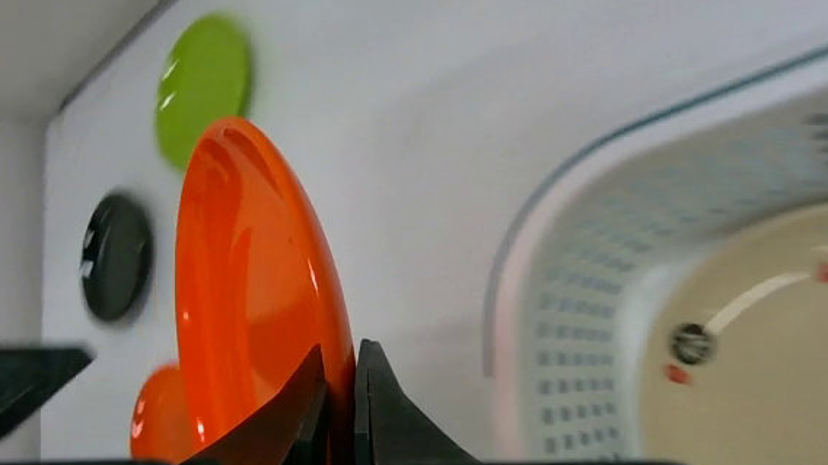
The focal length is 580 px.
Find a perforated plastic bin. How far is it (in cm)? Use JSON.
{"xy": [631, 215], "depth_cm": 23.4}
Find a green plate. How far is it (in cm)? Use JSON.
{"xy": [203, 86], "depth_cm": 55.4}
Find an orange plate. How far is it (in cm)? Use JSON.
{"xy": [258, 287], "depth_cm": 20.4}
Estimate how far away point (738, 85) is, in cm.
18.1
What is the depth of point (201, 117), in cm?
55.4
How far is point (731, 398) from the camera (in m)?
0.234
